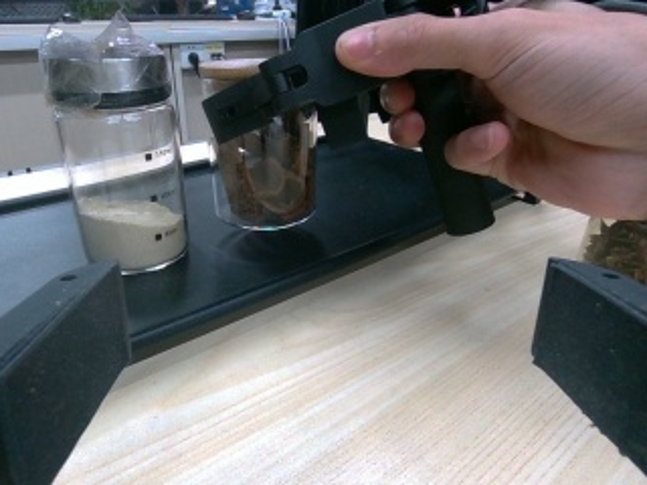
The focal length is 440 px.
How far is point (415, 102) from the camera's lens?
0.199m

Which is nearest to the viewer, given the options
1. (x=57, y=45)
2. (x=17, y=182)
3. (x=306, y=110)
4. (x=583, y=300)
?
(x=583, y=300)

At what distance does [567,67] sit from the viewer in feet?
0.475

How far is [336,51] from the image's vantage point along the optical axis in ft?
0.544

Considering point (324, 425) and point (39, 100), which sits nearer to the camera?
point (324, 425)

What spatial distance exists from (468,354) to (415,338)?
0.077 ft

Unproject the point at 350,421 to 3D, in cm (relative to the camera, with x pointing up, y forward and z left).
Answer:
(-6.6, 16.2, -1.0)

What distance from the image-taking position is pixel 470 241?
29.6 cm

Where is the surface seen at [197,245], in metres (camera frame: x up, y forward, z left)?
(-0.002, 0.259, 0.076)

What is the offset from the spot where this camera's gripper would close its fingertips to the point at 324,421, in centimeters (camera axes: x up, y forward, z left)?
(-5.8, 4.8, 0.2)

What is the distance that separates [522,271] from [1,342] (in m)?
0.263

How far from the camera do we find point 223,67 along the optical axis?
0.719 ft

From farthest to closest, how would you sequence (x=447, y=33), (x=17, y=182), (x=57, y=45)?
(x=17, y=182)
(x=57, y=45)
(x=447, y=33)

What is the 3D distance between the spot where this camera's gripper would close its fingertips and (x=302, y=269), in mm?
116

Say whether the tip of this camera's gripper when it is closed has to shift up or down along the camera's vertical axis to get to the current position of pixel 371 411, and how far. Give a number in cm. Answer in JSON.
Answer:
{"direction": "down", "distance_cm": 5.6}

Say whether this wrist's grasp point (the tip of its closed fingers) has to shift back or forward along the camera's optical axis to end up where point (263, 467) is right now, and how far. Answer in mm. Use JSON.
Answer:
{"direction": "forward", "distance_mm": 30}

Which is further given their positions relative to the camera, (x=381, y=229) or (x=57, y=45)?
(x=381, y=229)

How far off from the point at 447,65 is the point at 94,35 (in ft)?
0.505

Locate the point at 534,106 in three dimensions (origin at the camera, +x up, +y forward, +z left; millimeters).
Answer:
(47, 155, -72)

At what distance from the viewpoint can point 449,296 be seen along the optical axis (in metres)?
0.238

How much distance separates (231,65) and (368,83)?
86mm

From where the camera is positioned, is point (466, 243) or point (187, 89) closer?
point (466, 243)

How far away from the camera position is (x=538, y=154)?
0.181 meters

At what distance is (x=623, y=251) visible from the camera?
0.226 metres

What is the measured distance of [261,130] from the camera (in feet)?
0.756
